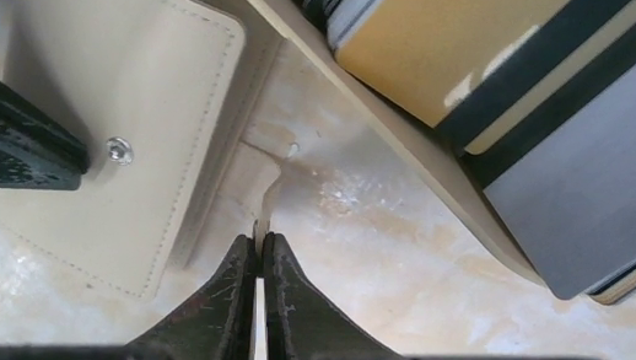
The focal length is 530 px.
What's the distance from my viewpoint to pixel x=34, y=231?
17.4 centimeters
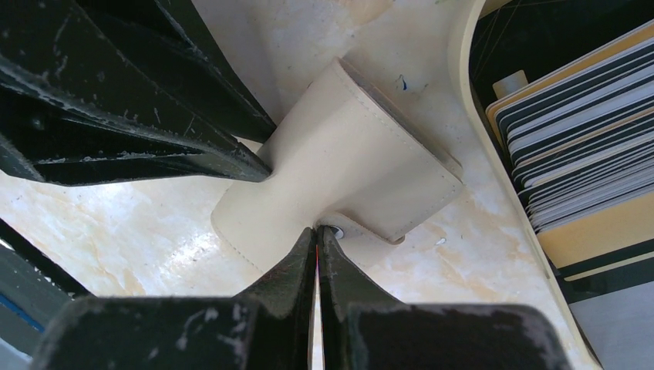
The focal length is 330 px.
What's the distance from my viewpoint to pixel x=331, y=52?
13.9 centimeters
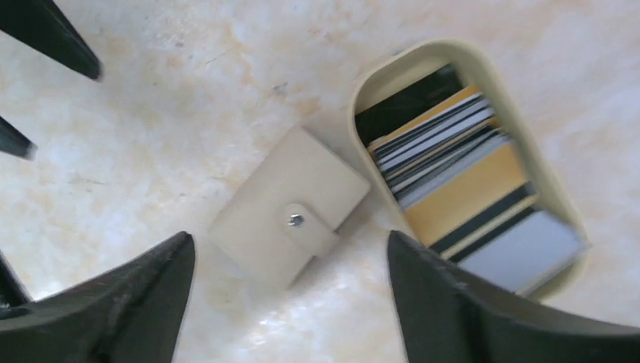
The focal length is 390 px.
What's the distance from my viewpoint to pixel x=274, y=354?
30.2 centimeters
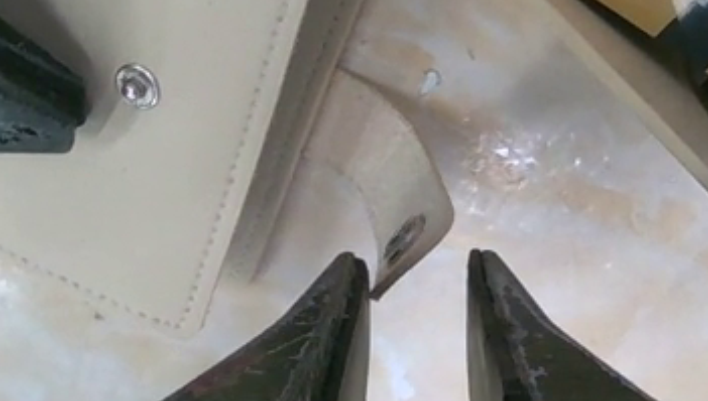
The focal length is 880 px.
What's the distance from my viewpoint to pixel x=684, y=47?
13.7 centimeters
